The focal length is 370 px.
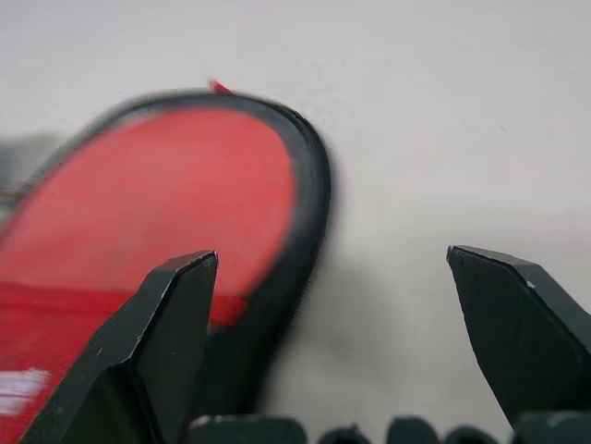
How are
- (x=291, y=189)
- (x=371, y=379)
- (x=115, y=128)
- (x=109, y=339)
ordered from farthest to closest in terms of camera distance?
1. (x=115, y=128)
2. (x=291, y=189)
3. (x=371, y=379)
4. (x=109, y=339)

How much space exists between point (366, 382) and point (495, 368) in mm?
54

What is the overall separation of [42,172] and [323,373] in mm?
226

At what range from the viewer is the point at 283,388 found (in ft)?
0.422

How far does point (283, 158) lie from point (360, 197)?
0.141 feet

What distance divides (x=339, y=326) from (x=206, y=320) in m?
0.062

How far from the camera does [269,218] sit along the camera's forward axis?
0.161 m

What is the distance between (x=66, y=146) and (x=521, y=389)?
281 mm

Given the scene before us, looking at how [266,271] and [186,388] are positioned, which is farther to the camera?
[266,271]

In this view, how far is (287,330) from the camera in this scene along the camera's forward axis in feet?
0.460

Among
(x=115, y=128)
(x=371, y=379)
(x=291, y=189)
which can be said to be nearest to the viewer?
(x=371, y=379)

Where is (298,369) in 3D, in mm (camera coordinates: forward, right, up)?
(131, 3, -53)

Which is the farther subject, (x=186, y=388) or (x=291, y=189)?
(x=291, y=189)

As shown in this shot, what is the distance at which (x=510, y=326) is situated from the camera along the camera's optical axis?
7.4cm

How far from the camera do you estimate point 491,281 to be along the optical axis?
81 mm

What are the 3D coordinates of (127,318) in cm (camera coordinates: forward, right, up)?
(6.4, -2.9, -1.7)

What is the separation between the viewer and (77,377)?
2.16 inches

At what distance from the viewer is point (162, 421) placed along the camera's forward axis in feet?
0.210

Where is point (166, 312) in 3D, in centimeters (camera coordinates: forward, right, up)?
(6.7, -2.3, -1.7)

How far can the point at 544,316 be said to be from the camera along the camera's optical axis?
65 millimetres

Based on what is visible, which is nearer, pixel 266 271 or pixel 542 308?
pixel 542 308

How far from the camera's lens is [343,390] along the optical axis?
0.124 metres

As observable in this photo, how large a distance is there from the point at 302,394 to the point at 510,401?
70 millimetres
